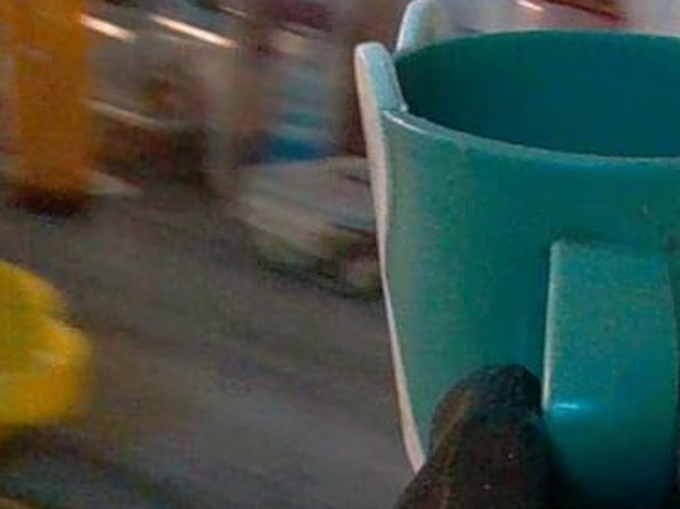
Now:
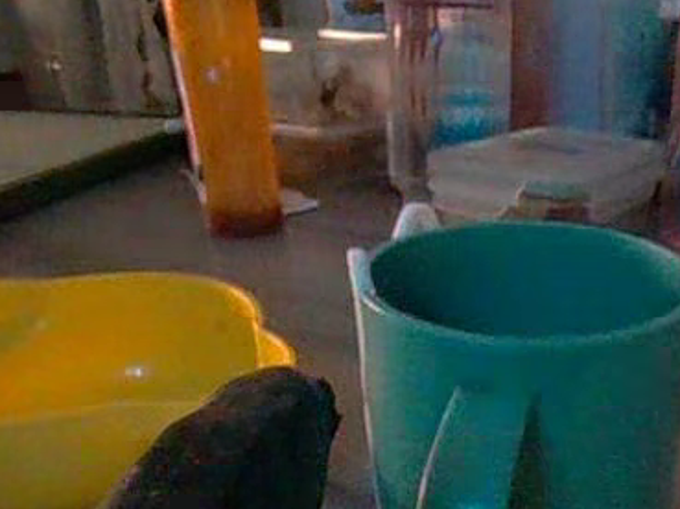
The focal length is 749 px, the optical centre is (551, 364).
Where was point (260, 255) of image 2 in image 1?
[70, 234]
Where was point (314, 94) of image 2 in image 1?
[144, 84]
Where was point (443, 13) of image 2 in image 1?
[278, 32]
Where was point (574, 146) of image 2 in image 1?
hidden
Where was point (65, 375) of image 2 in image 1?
out of view
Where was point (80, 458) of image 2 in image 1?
out of view
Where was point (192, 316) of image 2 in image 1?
out of view
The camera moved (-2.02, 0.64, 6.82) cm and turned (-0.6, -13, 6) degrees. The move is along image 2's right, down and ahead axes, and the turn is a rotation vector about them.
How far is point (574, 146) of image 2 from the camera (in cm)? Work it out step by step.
In image 1: hidden, so can't triangulate
Depth by eye ~ 46.4 cm
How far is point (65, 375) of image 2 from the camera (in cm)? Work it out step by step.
In image 1: out of view, so can't triangulate
Depth by eye ~ 24.6 cm
